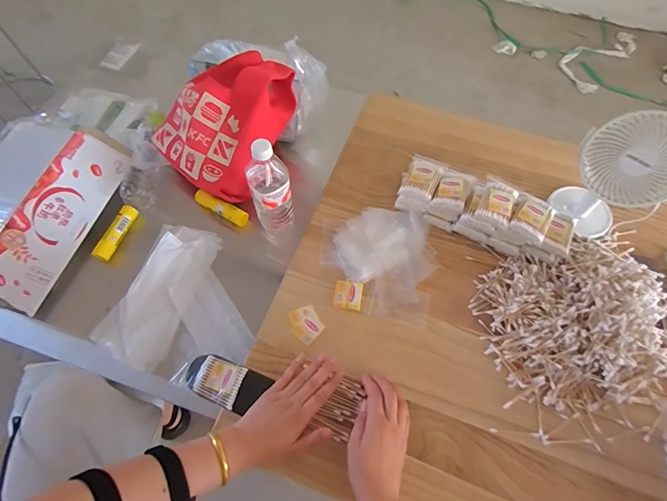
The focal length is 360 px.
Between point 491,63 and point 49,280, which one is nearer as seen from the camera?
point 49,280

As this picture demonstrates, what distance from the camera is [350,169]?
0.743 metres

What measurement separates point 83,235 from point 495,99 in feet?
5.200

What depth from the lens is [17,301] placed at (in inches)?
24.42

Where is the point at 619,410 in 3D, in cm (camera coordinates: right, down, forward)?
(42.5, 23.7, 53.8)

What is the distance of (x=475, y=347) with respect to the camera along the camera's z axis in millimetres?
573

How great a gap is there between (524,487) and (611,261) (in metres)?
0.364

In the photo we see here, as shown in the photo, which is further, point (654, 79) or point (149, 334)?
point (654, 79)

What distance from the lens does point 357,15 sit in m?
1.770

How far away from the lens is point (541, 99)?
5.125 ft

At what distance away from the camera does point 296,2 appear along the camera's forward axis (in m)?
1.769

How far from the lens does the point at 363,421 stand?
1.587ft

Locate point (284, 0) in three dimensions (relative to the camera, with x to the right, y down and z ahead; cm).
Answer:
(-24.1, -122.0, 176.8)

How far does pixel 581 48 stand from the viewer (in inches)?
67.48

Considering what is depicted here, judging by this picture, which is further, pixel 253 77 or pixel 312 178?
pixel 312 178

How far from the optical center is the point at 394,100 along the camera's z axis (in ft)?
2.504

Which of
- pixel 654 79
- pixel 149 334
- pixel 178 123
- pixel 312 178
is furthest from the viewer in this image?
pixel 654 79

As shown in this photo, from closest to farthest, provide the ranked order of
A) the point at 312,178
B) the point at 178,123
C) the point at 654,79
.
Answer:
the point at 178,123 < the point at 312,178 < the point at 654,79

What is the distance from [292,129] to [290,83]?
101 millimetres

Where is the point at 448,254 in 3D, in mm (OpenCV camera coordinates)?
(204, 6, 642)

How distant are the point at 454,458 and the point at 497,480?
0.059 meters

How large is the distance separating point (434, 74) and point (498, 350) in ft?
4.686

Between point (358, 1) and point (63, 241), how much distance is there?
5.906ft
